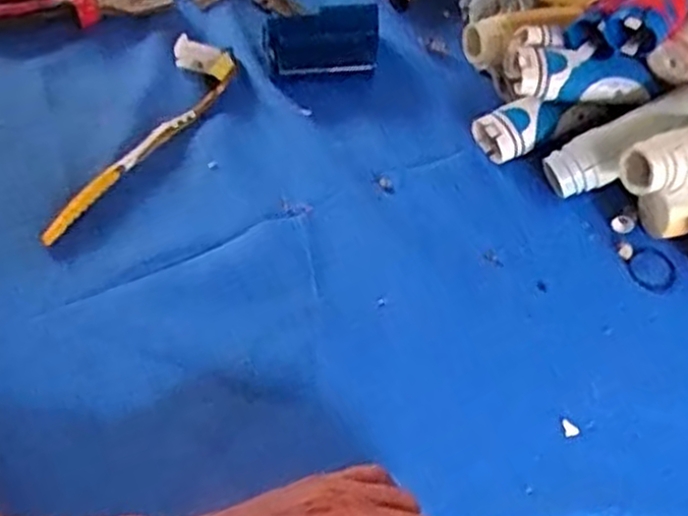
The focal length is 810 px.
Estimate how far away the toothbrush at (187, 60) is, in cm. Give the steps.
Opposite edges: (194, 39), (50, 246)
Actual span across the view ≈ 16.1 cm
Span in pixels = √((194 - 50)² + (246 - 39)²) = 252 px
Depth = focal length × actual span / span in pixels = 810 × 16.1 / 252 = 51.8 cm
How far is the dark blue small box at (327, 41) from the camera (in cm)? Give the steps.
Opposite edges: (262, 43), (379, 37)
Actual span across the view ≈ 8.2 cm
Span in pixels = √((379 - 262)² + (43 - 37)²) = 117 px
Depth = focal length × actual span / span in pixels = 810 × 8.2 / 117 = 56.8 cm
